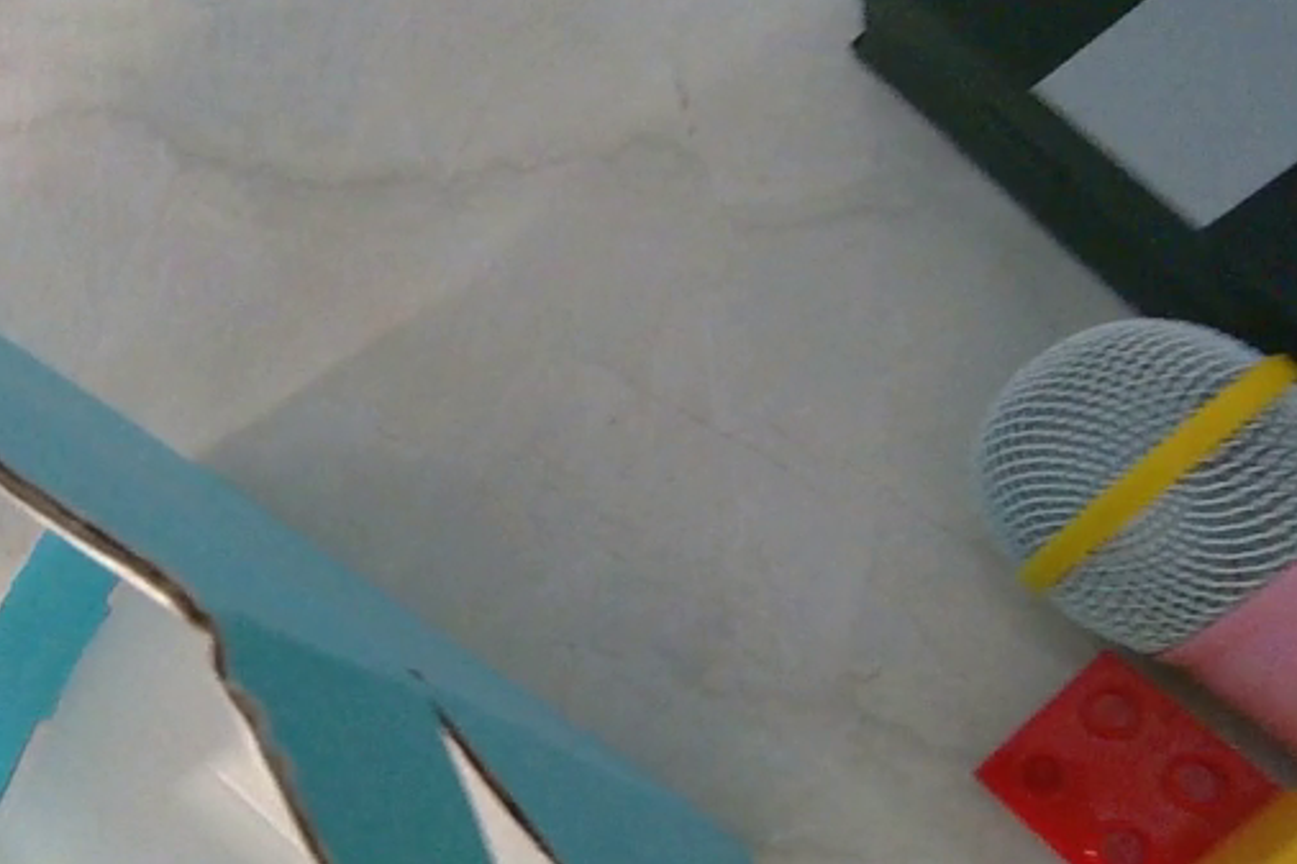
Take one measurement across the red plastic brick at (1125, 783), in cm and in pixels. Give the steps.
Real size ≈ 3.1 cm
Edge pixels: (1059, 854), (1189, 716)
Apparent size = sqrt((1189 - 1059)^2 + (854 - 716)^2) = 190 px
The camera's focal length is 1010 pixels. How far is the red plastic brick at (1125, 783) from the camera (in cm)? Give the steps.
Distance = focal length * real size / apparent size = 1010 * 3.1 / 190 = 16.5 cm
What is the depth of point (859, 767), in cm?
20.3
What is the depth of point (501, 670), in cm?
24.0
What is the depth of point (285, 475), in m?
0.282
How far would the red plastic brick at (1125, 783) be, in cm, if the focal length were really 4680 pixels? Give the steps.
Distance = focal length * real size / apparent size = 4680 * 3.1 / 190 = 76.4 cm
